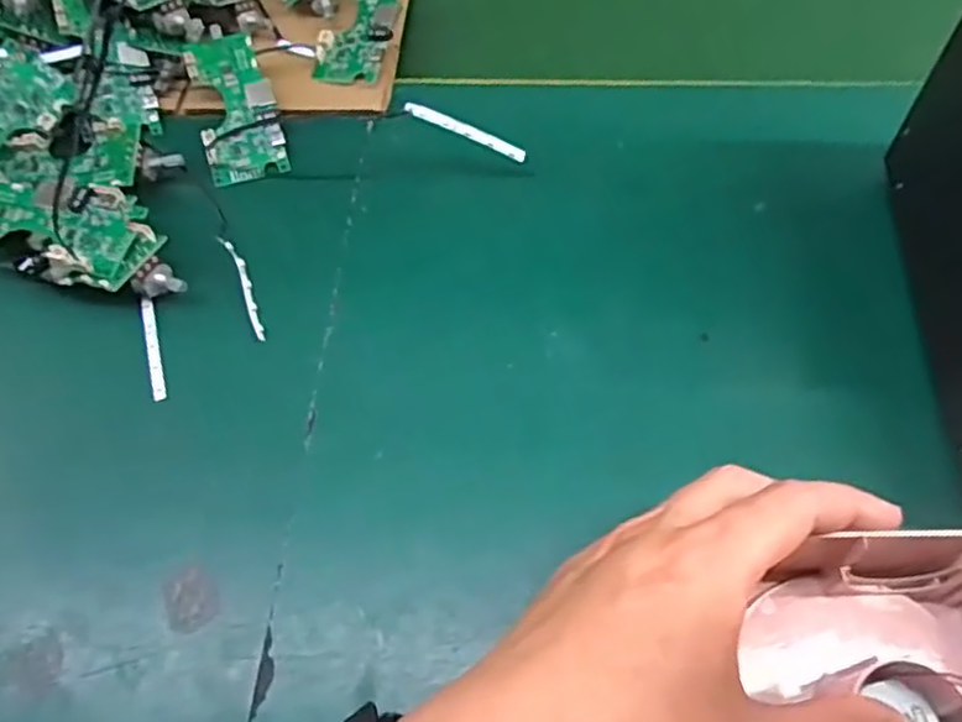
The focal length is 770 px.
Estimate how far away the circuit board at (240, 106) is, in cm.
41.7
